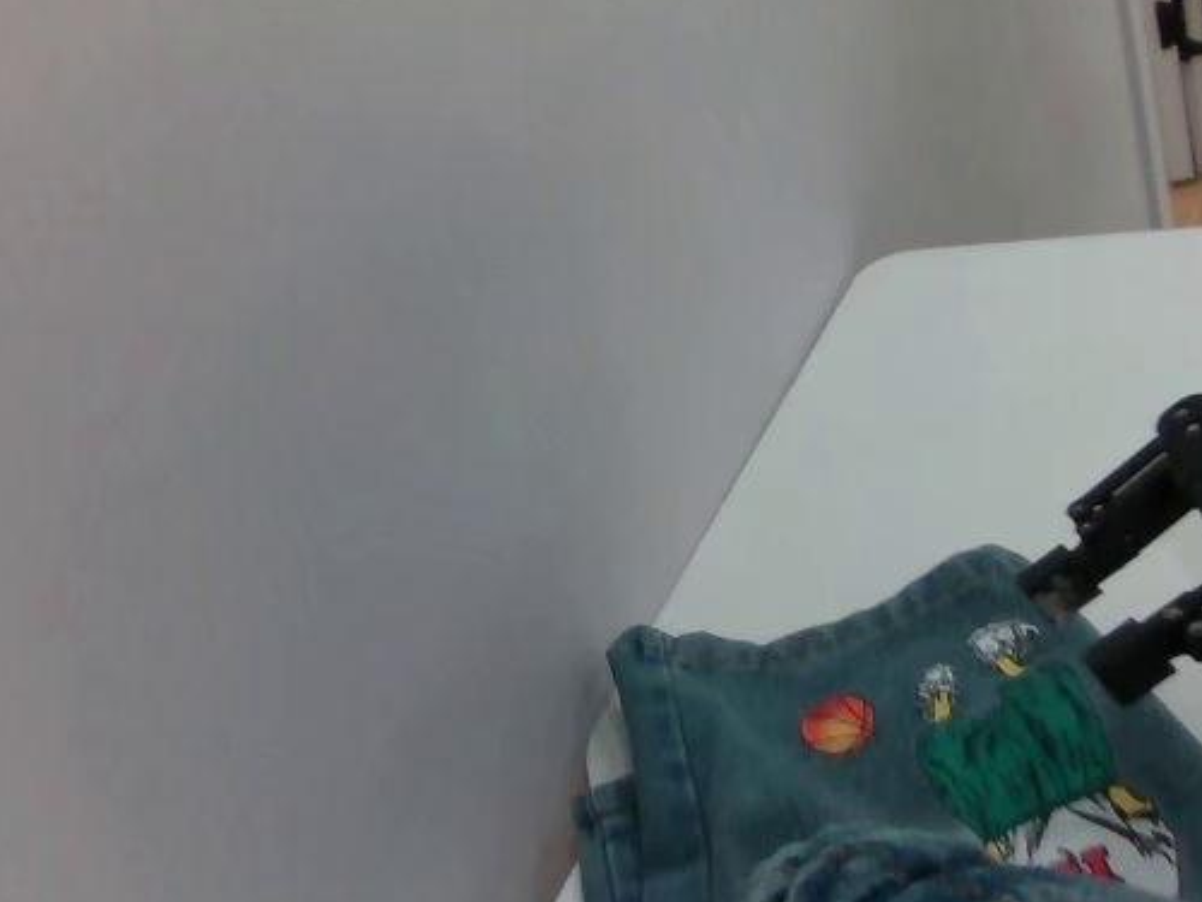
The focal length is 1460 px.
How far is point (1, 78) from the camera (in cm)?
36.3
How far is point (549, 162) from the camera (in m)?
0.563
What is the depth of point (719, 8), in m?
0.675
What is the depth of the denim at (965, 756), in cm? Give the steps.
Real span ≈ 20.9 cm
Edges: (577, 827), (1175, 719)
Span in pixels = √((1175 − 577)² + (827 − 719)²) = 608 px
Distance from the camera = focal length × real span / span in pixels = 1460 × 20.9 / 608 = 50.2 cm
